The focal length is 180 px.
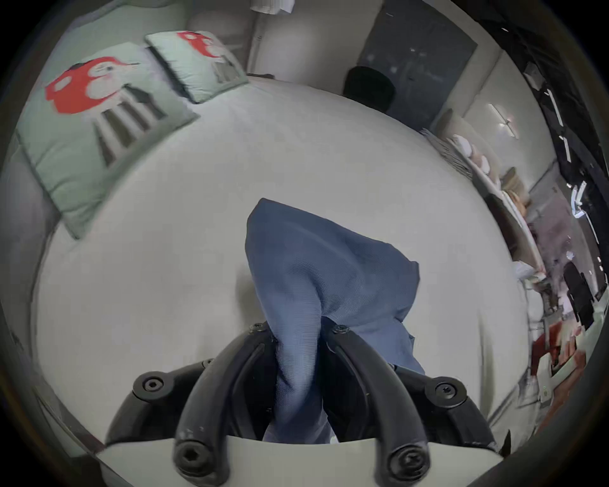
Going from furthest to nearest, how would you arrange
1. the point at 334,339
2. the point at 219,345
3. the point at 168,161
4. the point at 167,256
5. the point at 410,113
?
the point at 410,113, the point at 168,161, the point at 167,256, the point at 219,345, the point at 334,339

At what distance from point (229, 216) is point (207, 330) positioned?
0.144 m

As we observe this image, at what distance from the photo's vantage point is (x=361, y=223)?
27.8 centimetres

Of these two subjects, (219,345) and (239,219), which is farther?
(239,219)

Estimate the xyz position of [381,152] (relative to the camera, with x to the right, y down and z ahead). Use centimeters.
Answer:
(22.4, -26.6, 45.8)

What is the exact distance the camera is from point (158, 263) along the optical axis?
0.548 ft

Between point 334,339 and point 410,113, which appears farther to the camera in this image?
point 410,113

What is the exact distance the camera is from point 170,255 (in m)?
0.177

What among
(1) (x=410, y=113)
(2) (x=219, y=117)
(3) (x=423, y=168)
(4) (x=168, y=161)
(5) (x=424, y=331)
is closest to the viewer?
(5) (x=424, y=331)

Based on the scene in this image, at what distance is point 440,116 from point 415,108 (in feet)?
1.508

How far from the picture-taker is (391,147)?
0.517 m

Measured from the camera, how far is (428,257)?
11.16 inches

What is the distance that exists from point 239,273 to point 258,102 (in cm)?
58.2

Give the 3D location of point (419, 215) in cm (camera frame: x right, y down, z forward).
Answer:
(25.1, -6.2, 34.3)

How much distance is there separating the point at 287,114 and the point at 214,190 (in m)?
0.374

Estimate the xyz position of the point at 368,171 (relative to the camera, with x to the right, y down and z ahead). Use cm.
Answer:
(14.3, -16.2, 37.2)

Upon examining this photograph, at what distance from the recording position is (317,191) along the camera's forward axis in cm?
29.0

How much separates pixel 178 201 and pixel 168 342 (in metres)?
0.188

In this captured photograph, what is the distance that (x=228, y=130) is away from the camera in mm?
335

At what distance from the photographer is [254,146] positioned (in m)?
0.317

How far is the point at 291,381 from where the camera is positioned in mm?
73

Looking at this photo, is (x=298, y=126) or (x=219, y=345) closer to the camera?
(x=219, y=345)

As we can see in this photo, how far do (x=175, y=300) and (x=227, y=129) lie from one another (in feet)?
1.223
